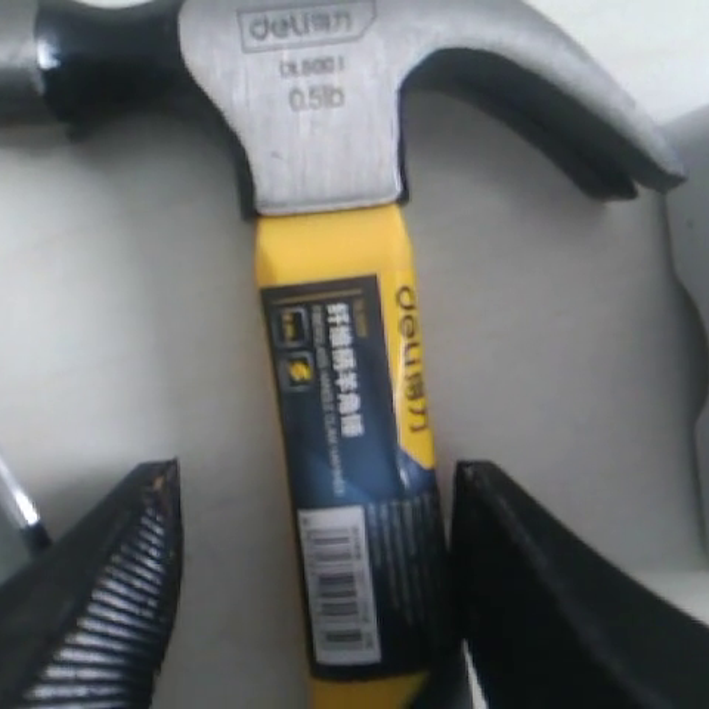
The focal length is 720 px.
**Estimate how far from the lens the hammer at column 305, row 80 is. Tell me briefly.**
Roughly 10.2 cm from the viewpoint.

**The hammer at column 305, row 80: lateral and vertical shift needed to align the TCP? Answer in a sentence.**
It needs 0.2 cm left and 6.8 cm up.

